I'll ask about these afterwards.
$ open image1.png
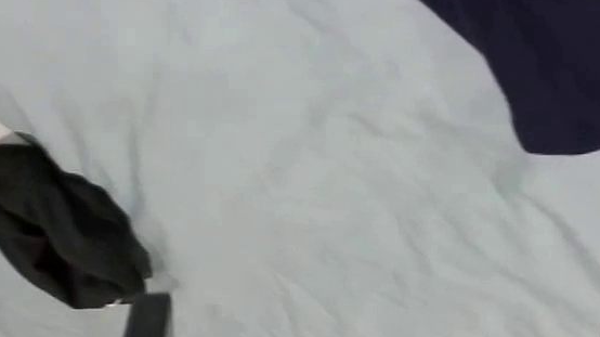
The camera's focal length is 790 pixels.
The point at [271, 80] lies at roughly 458mm from the camera.
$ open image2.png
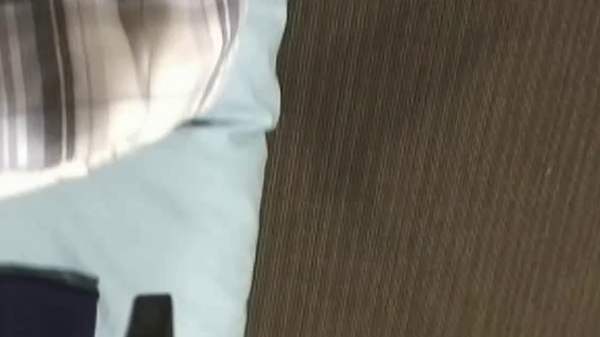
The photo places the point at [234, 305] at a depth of 485mm.
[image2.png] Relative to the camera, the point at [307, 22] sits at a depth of 1035mm.
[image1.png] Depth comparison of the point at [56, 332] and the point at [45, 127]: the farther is the point at [56, 332].
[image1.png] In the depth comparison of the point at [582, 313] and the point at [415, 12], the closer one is the point at [415, 12].
